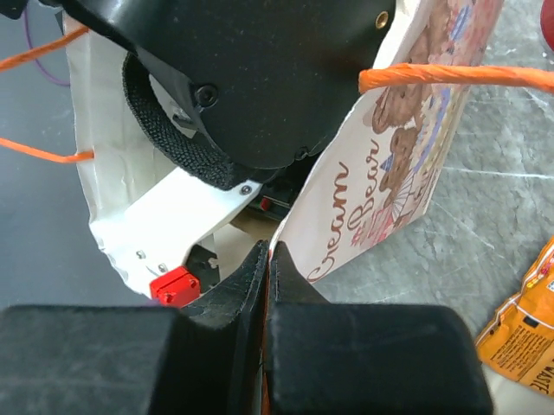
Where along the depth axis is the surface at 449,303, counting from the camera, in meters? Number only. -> 0.400
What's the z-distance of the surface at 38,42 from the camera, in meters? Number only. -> 0.458
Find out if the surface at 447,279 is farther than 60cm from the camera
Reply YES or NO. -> NO
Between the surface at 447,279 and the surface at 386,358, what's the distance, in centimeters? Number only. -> 41.6
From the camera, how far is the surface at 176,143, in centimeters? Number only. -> 14.5
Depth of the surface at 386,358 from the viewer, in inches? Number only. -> 1.2
